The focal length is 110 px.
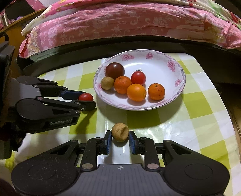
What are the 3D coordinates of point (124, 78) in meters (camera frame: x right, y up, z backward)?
(0.005, 0.053, -0.205)

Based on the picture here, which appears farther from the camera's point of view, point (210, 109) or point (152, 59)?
point (152, 59)

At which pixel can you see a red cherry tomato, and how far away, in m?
[85,97], 0.199 m

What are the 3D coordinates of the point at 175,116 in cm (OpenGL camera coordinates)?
(9.5, -1.7, -17.9)

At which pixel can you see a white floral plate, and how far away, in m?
(165, 60), 0.233 m

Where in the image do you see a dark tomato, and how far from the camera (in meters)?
[115, 71], 0.216 meters

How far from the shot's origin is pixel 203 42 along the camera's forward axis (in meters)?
0.242

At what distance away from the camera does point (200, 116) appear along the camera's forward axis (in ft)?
0.546

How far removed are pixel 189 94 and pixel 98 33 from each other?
0.283 meters

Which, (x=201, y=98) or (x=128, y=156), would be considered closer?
(x=128, y=156)

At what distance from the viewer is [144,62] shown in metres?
0.262

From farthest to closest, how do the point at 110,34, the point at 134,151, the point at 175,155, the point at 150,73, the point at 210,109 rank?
1. the point at 110,34
2. the point at 150,73
3. the point at 210,109
4. the point at 134,151
5. the point at 175,155

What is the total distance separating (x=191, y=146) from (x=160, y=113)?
8.0cm

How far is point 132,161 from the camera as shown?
0.492 ft

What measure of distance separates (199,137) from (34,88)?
0.915ft

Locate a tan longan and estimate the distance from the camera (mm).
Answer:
[107,83], 208 mm

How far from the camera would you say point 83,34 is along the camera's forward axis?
265mm

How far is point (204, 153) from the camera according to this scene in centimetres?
12.9

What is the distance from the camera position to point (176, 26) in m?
0.223

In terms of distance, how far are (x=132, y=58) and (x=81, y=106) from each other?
0.589 ft

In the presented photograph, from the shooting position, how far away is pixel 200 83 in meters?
0.206
